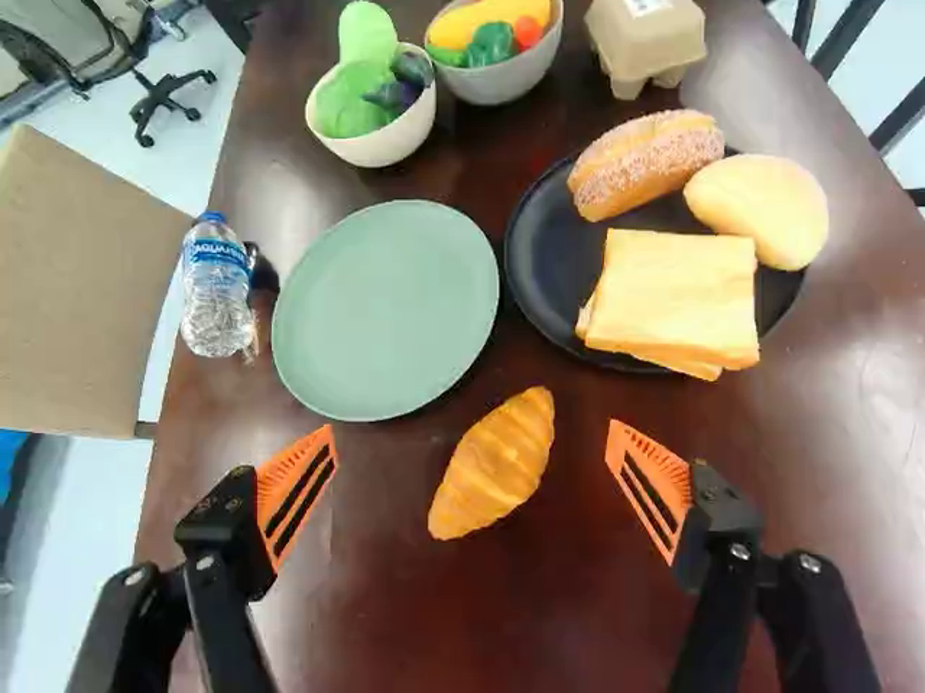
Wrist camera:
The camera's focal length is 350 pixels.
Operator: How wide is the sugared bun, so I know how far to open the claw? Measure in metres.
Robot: 0.071m
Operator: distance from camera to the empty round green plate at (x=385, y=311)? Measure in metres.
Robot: 0.371m
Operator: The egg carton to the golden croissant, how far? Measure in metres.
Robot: 0.437m
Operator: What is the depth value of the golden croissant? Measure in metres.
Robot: 0.253m
